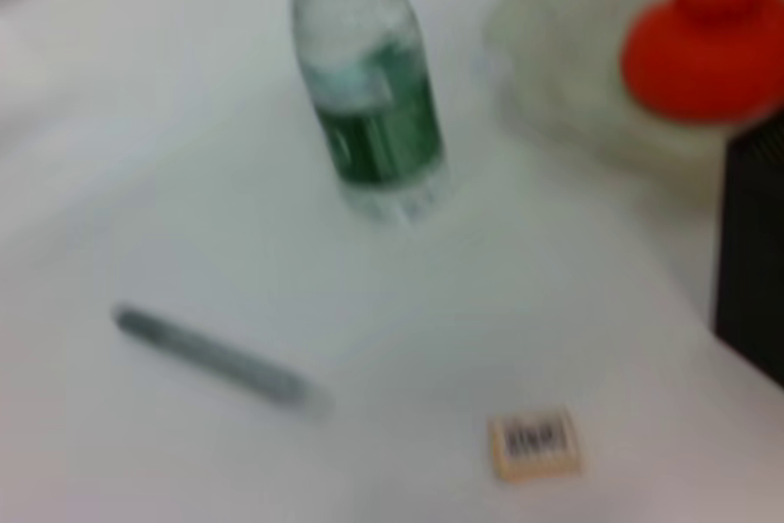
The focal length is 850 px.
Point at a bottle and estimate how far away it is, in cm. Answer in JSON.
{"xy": [364, 82], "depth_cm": 38.6}
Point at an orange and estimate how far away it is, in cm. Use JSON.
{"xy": [708, 44], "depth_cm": 42.0}
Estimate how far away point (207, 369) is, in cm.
40.3
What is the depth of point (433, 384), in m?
0.368
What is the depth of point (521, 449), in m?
0.325
